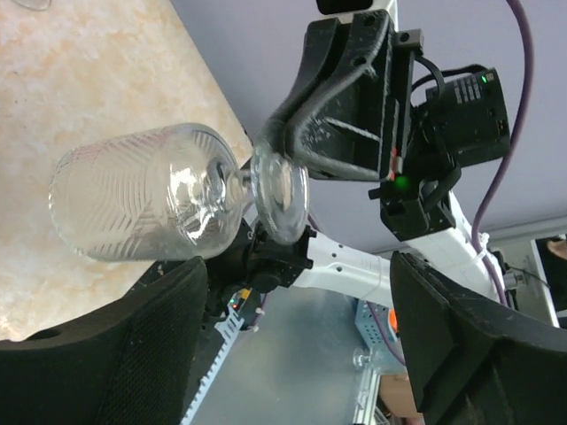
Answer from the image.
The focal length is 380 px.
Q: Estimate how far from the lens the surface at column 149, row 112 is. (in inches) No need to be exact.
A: ~21 in
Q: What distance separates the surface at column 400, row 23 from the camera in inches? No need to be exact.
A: ~23 in
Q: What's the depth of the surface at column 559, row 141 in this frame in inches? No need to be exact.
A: ~23 in
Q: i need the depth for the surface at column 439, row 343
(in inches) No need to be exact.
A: ~4 in
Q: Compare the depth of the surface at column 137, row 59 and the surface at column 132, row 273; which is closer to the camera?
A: the surface at column 132, row 273
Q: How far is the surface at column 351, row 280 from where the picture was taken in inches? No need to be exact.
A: ~19 in
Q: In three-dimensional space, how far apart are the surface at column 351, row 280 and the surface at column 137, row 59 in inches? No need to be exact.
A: ~17 in
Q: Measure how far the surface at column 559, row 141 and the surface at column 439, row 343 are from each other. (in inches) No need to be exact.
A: ~26 in
